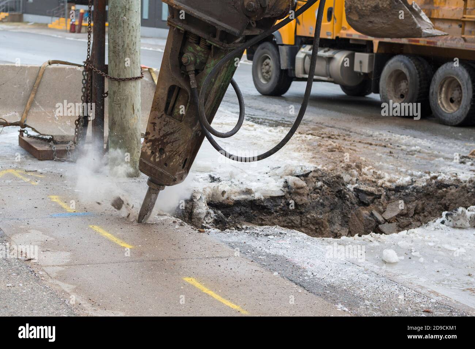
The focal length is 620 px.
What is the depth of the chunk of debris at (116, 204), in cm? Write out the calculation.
Edge pixels: (121, 198), (114, 208)
True span ~ 11.5 cm
Span in pixels = sqrt((121 - 114)**2 + (208 - 198)**2) = 12 px
Depth = focal length * true span / span in pixels = 620 * 11.5 / 12 = 594.2 cm
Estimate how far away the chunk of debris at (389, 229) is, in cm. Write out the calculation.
Edge pixels: (378, 230), (397, 226)
True span ~ 21.0 cm
Span in pixels = sqrt((397 - 378)**2 + (230 - 226)**2) = 19 px
Depth = focal length * true span / span in pixels = 620 * 21.0 / 19 = 685.3 cm
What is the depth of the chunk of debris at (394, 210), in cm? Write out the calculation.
Edge pixels: (382, 216), (403, 202)
True span ~ 28.8 cm
Span in pixels = sqrt((403 - 382)**2 + (216 - 202)**2) = 25 px
Depth = focal length * true span / span in pixels = 620 * 28.8 / 25 = 714.2 cm
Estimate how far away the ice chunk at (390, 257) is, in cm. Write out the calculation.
Edge pixels: (382, 256), (398, 256)
True span ~ 13.9 cm
Span in pixels = 398 - 382 = 16 px
Depth = focal length * true span / span in pixels = 620 * 13.9 / 16 = 538.6 cm
